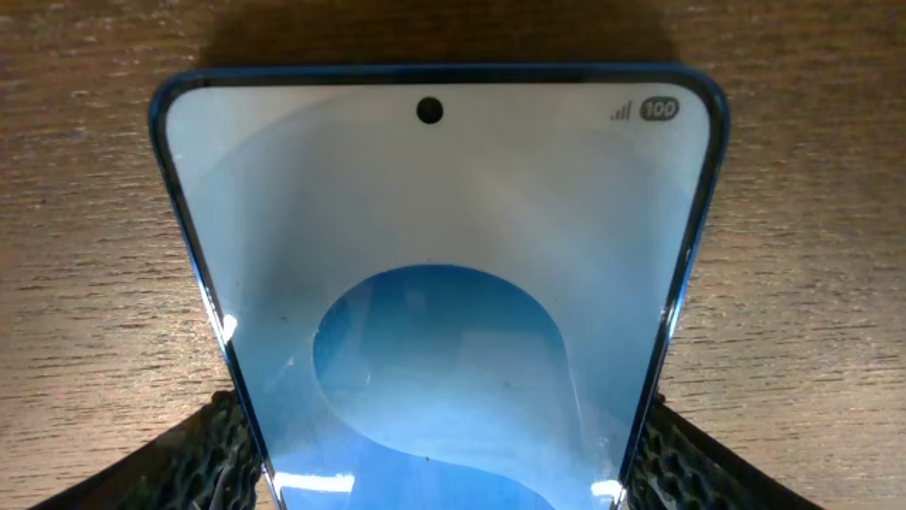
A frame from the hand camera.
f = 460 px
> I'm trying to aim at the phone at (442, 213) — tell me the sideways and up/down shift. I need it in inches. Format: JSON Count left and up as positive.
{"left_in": 0.0, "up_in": 2.0}
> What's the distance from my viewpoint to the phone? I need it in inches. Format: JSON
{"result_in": 2.5}
